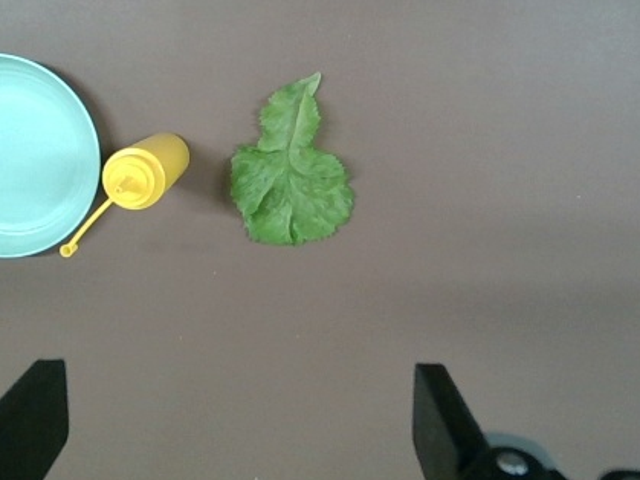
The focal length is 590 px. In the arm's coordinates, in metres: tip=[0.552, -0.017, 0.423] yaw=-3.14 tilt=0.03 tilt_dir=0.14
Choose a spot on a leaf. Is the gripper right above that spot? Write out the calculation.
Leaf: pixel (292, 196)
Where the gripper would land: (281, 172)
Offset right in the image ≈ 0.011 m
Offset up in the image ≈ -0.024 m
Image right, in the arm's axes = (cos(yaw), sin(yaw)) = (cos(-3.14), sin(-3.14)) = (-1.000, -0.002)
Image up, in the arm's axes = (-sin(yaw), cos(yaw)) = (0.002, -1.000)
Move = offset right × image right + offset up × image up = 0.011 × (-1.000, -0.002) + (-0.024) × (0.002, -1.000) = (-0.011, 0.024) m
New position = tip + move = (0.552, -0.017) + (-0.011, 0.024) = (0.541, 0.007) m
Distance to move = √((-0.011)² + 0.024²) = 0.026 m
Lined up (within 0.02 m)? 0.026 ≥ 0.02, so no
